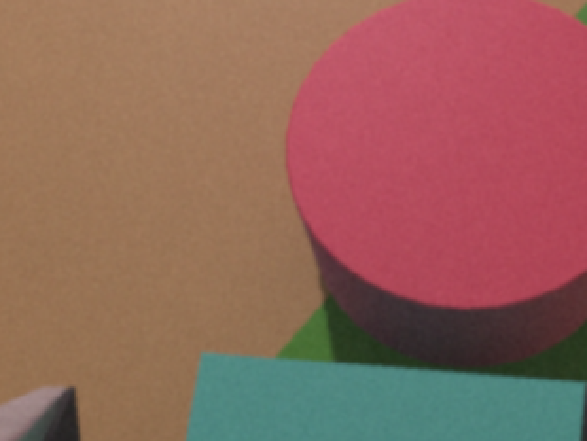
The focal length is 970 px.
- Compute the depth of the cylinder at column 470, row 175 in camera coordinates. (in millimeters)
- 158mm
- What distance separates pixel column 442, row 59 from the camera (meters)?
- 0.168m
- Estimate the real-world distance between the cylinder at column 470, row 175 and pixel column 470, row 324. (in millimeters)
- 24mm
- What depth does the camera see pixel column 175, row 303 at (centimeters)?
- 19.3cm
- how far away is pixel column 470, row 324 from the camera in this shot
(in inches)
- 6.1in
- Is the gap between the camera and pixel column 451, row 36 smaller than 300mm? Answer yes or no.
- Yes
